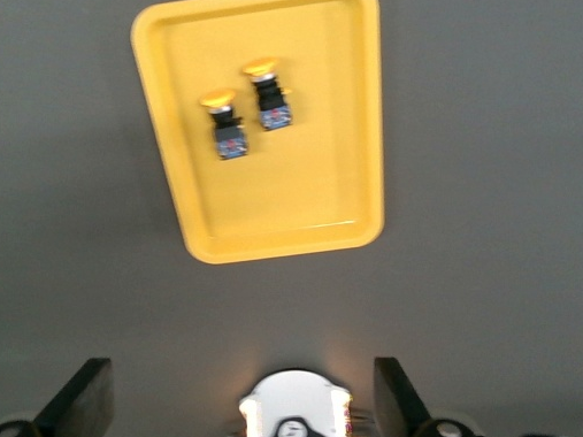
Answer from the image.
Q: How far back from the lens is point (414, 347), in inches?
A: roughly 30.0 in
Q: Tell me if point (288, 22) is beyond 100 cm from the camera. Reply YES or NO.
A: NO
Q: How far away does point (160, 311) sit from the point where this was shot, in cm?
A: roughly 69.0 cm
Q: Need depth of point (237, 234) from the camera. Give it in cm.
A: roughly 63.0 cm
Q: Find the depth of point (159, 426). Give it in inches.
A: roughly 32.5 in
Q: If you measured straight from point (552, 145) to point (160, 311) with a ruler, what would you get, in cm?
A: roughly 60.4 cm
